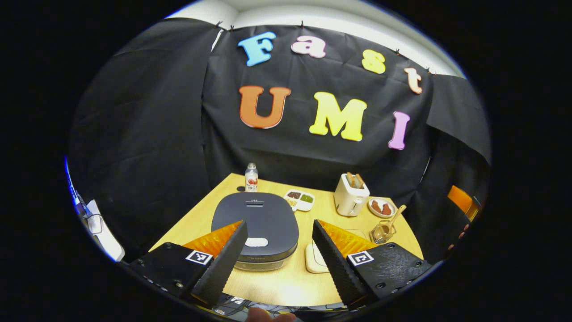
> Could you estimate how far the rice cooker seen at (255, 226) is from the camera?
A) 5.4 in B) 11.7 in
B
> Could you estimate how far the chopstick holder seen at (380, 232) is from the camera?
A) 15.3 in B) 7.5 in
A
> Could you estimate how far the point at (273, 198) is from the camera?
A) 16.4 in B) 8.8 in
A
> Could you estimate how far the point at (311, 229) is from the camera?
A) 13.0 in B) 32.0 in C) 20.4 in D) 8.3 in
C
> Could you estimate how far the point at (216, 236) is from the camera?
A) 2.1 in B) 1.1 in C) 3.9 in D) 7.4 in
C
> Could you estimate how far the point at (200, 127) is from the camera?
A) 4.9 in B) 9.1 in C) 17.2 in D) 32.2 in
D
